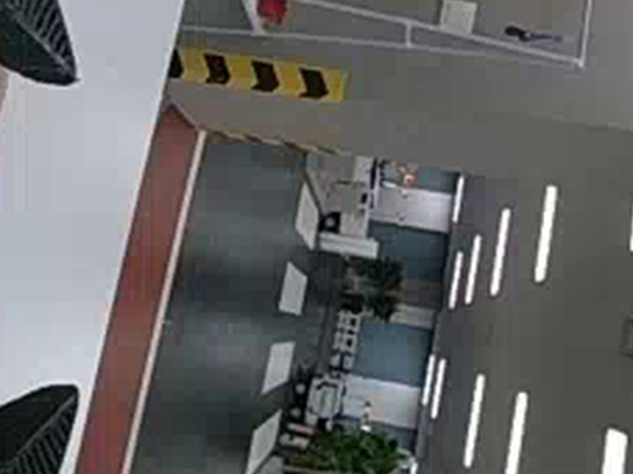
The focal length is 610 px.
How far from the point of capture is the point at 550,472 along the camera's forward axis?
5041 mm

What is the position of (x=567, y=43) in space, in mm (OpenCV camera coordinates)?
(901, -697, 2160)

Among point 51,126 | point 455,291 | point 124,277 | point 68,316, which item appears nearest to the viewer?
point 51,126

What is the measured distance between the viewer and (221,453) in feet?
16.873

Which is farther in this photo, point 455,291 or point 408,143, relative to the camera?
point 455,291

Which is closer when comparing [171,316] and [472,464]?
[171,316]

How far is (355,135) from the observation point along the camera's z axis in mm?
2688

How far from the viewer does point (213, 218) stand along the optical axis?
373.5 centimetres

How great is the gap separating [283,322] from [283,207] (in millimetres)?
1777

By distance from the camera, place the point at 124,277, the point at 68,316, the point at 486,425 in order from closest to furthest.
1. the point at 68,316
2. the point at 124,277
3. the point at 486,425

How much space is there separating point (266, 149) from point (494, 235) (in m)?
5.690

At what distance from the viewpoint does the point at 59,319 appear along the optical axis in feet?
1.629

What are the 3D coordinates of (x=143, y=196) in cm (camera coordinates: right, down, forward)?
(-74.6, -17.5, 260.7)

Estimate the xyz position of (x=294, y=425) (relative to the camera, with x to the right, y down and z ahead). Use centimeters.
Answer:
(-34.6, 288.7, 931.1)

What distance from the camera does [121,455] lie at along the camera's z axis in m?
2.901

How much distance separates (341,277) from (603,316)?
818.7 cm

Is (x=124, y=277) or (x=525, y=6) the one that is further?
(x=124, y=277)

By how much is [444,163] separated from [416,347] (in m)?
12.308

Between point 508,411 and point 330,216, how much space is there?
4007mm

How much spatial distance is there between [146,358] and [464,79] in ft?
6.523

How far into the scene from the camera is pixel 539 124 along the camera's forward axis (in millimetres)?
2183

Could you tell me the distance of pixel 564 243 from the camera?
19.294 feet

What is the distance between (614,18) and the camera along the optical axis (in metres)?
2.176
